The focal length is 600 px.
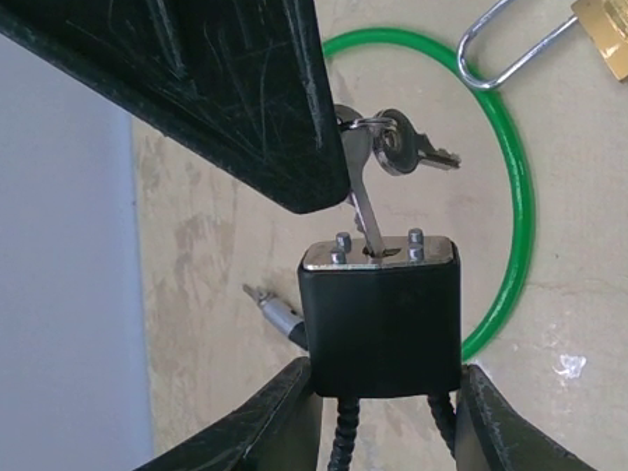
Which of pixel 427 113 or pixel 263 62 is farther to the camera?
pixel 427 113

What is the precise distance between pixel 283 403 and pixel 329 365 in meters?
0.019

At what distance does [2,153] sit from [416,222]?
462 mm

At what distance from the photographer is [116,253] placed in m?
0.763

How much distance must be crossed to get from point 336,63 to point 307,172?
407mm

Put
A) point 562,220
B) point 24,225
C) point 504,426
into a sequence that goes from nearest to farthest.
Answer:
point 504,426 → point 562,220 → point 24,225

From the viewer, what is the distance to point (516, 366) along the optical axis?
392 millimetres

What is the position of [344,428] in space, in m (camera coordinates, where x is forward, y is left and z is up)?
(0.137, -0.007, -0.044)

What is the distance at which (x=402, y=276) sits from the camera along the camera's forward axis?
0.115 meters

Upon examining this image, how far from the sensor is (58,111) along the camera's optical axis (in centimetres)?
72.4

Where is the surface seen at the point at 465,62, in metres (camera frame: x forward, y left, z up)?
(0.406, -0.103, 0.118)

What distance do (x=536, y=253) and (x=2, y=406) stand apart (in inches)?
22.67

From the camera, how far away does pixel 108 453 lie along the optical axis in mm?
748

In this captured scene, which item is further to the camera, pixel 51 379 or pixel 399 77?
pixel 51 379

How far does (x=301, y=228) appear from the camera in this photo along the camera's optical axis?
1.772 ft

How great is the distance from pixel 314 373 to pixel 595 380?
29.3 cm

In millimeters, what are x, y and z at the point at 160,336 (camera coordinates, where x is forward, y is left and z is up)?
(716, 171, -115)

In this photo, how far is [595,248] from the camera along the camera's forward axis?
1.151ft

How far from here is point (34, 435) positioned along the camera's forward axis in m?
0.694

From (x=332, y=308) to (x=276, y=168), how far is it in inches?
1.14

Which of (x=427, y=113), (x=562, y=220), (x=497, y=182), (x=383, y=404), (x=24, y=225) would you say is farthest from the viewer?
(x=24, y=225)

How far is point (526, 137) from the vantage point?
383 millimetres

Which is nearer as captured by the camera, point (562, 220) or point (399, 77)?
point (562, 220)
